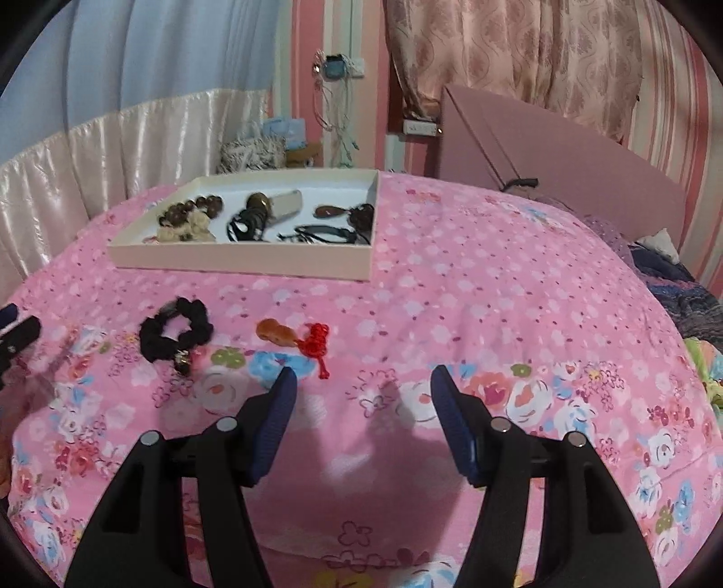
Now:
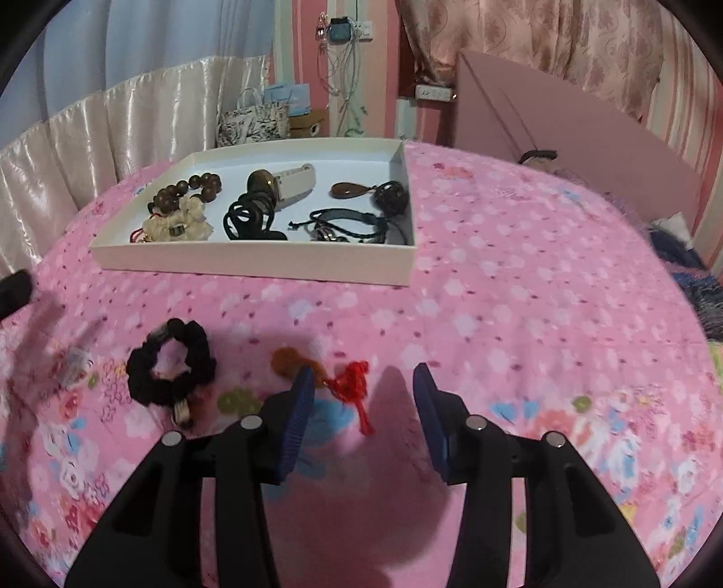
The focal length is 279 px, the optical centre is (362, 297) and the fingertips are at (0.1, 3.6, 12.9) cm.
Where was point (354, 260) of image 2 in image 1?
[324, 259]
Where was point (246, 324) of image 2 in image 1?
[239, 305]
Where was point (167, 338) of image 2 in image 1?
[175, 313]
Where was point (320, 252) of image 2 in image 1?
[298, 251]
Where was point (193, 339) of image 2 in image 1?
[195, 315]
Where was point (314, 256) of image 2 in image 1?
[294, 255]
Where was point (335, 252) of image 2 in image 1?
[310, 251]
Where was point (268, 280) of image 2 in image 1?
[258, 276]
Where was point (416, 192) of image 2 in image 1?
[386, 213]
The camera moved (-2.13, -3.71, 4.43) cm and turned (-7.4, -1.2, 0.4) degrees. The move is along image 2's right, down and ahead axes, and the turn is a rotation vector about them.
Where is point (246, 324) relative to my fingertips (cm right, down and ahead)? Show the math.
Match in image 1: (239, 305)
Lens distortion: small
Without the rotation = (239, 305) rotated by (7.4, 1.2, -0.4) degrees = (245, 270)
Disparity in y = 270 − 324 = -54 px
Pixels from centre = 270 − 297 = -27 px
Depth = (focal length × move down − pixels from centre × move ahead) / disparity = (279 × (-3.71) − (-27) × 4.43) / (-54) = (-1035.09 − (-119.61)) / (-54) = -915.48 / (-54) = 17.0 cm
Right of the camera ≈ -7.5 cm
Down from the camera ≈ 1.7 cm
Offset = (right, down, depth) − fingertips = (-7.5, 1.7, 17.0) − (0.1, 3.6, 12.9) = (-7.6, -1.9, 4.1) cm
Would the fingertips close on that exact spot? no
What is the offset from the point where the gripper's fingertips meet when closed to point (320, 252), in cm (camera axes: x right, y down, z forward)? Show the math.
Match in image 1: (298, 251)
Lens distortion: small
Without the rotation = (298, 251) rotated by (7.4, 1.2, -0.4) degrees = (302, 214)
Disparity in y = 214 − 252 = -38 px
Pixels from centre = 214 − 297 = -83 px
Depth = (focal length × move down − pixels from centre × move ahead) / disparity = (279 × (-3.71) − (-83) × 4.43) / (-38) = (-1035.09 − (-367.69)) / (-38) = -667.4 / (-38) = 17.6 cm
Right of the camera = (x − centre x) × depth / focal length = (320 − 362) × 17.6 / 279 = -2.6 cm
Down from the camera = (y − centre y) × depth / focal length = (252 − 297) × 17.6 / 279 = -2.8 cm
Offset = (right, down, depth) − fingertips = (-2.6, -2.8, 17.6) − (0.1, 3.6, 12.9) = (-2.7, -6.4, 4.7) cm
Would the fingertips close on that exact spot? no
